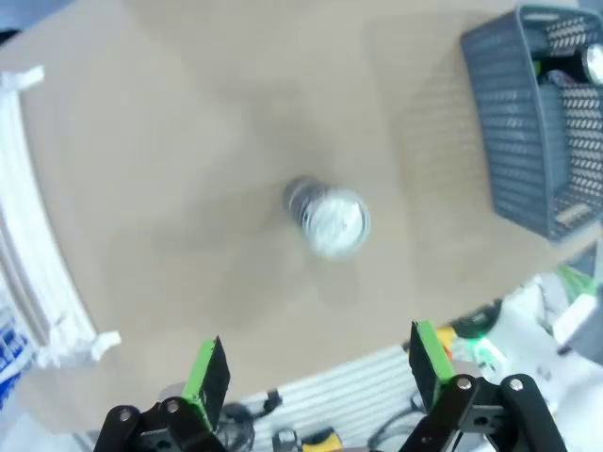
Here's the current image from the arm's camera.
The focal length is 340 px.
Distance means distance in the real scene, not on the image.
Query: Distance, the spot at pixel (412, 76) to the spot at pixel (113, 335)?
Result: Around 0.517 m, point to point.
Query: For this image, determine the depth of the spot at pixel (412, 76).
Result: Around 0.380 m.
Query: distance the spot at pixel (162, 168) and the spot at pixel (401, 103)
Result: Somewhere around 0.297 m.
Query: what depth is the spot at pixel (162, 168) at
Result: Maybe 0.356 m.
